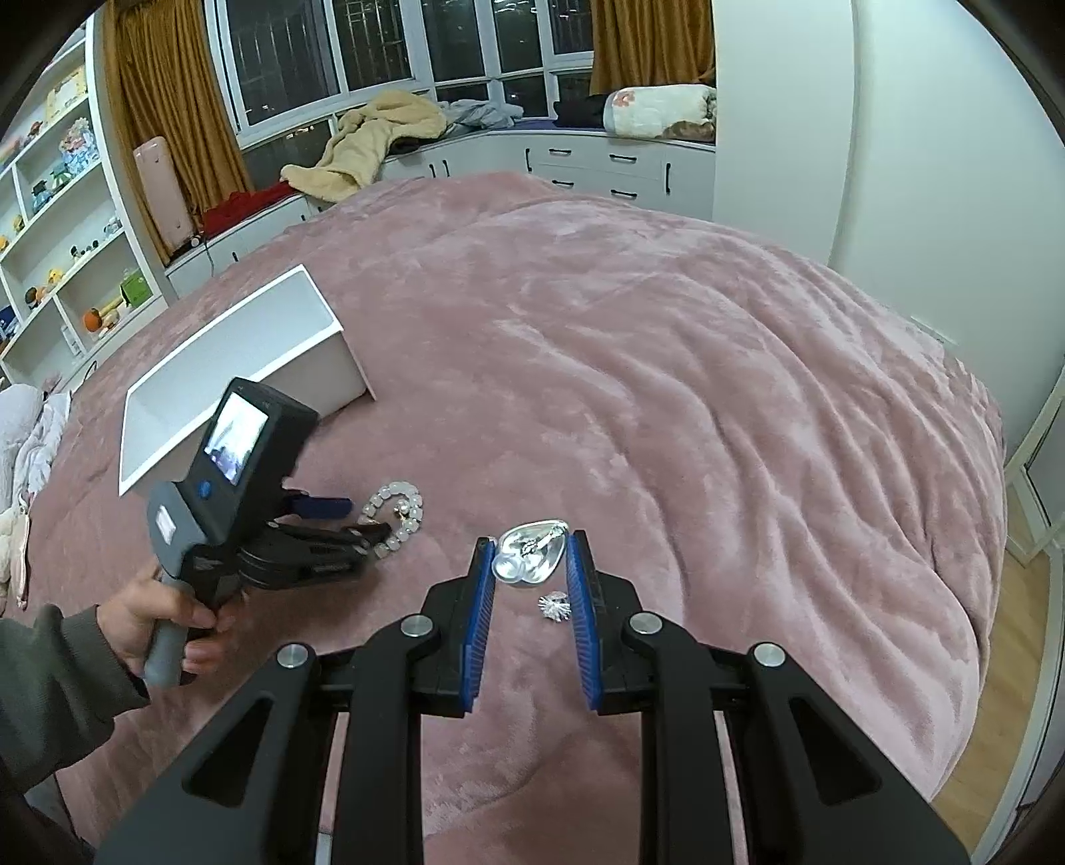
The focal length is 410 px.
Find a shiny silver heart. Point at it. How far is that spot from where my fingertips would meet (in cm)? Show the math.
Where the fingertips would meet: pixel (536, 555), depth ≈ 12.9 cm
Shiny silver heart: pixel (526, 563), depth ≈ 12.0 cm
Ahead = object depth - fingertip depth = 12.0 - 12.9 = -0.9 cm
Right of the fingertips ≈ -0.3 cm
Down from the fingertips ≈ 0.0 cm
Straight-line distance = sqrt(ahead^2 + right^2 + down^2) = sqrt((-0.9)^2 + (-0.3)^2 + 0.0^2) = 0.9 cm
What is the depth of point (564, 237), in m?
0.591
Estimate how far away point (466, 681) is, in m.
0.065
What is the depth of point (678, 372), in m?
0.352
